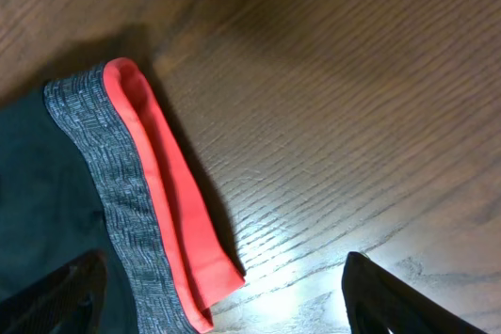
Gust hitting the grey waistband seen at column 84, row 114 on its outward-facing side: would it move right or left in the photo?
Right
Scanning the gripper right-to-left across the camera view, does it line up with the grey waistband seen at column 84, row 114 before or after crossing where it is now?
After
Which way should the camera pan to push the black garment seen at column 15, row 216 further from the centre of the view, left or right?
Right
